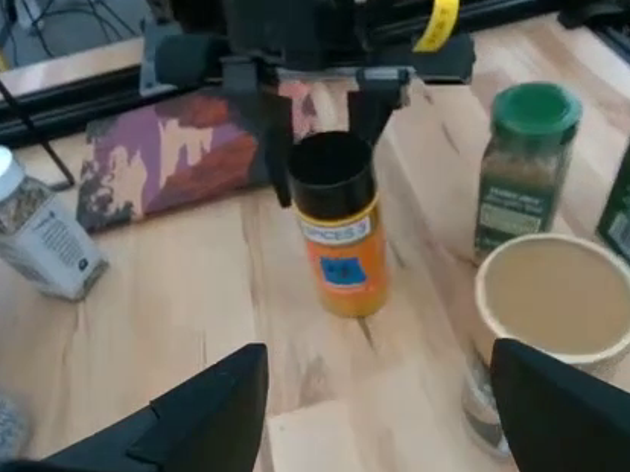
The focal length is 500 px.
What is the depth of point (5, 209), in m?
0.29
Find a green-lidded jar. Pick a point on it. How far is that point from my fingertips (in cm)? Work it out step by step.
Where the fingertips would meet: pixel (387, 364), depth ≈ 11.0 cm
Green-lidded jar: pixel (536, 114), depth ≈ 24.8 cm
Forward = object depth - fingertip depth = 24.8 - 11.0 = 13.8 cm
Right of the fingertips ≈ 8.8 cm
Down from the fingertips ≈ -10.1 cm
Total distance = sqrt(forward^2 + right^2 + down^2) = sqrt(13.8^2 + 8.8^2 + (-10.1)^2) = 19.2 cm
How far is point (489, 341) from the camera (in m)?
0.18
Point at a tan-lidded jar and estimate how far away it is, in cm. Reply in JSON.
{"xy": [559, 290], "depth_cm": 18.5}
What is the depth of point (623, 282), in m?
0.18
